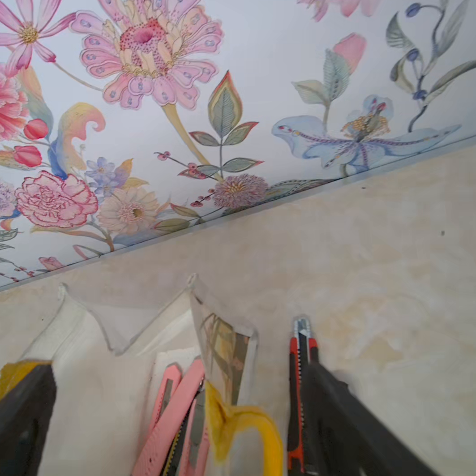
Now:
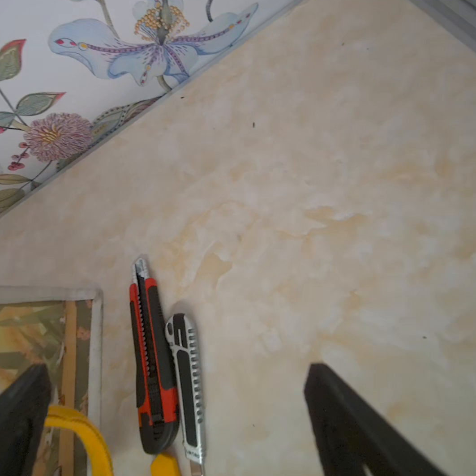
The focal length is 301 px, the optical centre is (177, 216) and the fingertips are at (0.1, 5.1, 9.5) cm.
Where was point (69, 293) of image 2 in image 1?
[233, 324]
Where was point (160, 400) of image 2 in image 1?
[315, 453]
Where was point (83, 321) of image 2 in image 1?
[239, 353]
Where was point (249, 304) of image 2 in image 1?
[420, 400]
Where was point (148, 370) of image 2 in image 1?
[303, 421]
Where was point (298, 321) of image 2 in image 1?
out of view
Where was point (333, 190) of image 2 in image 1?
out of view
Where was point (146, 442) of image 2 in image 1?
out of view
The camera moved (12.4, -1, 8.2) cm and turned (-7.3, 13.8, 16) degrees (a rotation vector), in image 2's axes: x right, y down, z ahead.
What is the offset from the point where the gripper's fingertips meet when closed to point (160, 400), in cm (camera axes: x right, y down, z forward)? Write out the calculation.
Match in image 1: (315, 453)
Lens distortion: small
With the camera's turn undone = (315, 453) rotated by (7.3, -13.8, -16) degrees = (273, 350)
Shift in x = 273 - 160 = 113 px
Pixels from centre = 273 - 177 = 96 px
Depth = (focal length · move right - pixels from centre · move ahead) / shift = (301 · 12.4 - 96 · 8.2) / 113 = (3732.4 - 787.2) / 113 = 2945.2 / 113 = 26.1 cm
Right of the camera ≈ -1.5 cm
Down from the camera ≈ 15.0 cm
Offset = (right, down, depth) - fingertips = (-1.5, 15.0, 26.1) - (0.1, 5.1, 9.5) = (-1.6, 9.9, 16.6) cm
Between the fingers? no
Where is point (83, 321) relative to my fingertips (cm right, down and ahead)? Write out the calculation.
Match in image 1: (239, 353)
Lens distortion: small
With the camera's turn undone = (239, 353) rotated by (7.3, -13.8, -16) degrees = (193, 295)
Shift in x = 193 - 83 = 110 px
Pixels from centre = 193 - 177 = 16 px
Depth = (focal length · move right - pixels from centre · move ahead) / shift = (301 · 12.4 - 16 · 8.2) / 110 = (3732.4 - 131.2) / 110 = 3601.2 / 110 = 32.7 cm
Right of the camera ≈ -10.2 cm
Down from the camera ≈ 10.7 cm
Offset = (right, down, depth) - fingertips = (-10.2, 10.7, 32.7) - (0.1, 5.1, 9.5) = (-10.3, 5.6, 23.2) cm
Between the fingers? no
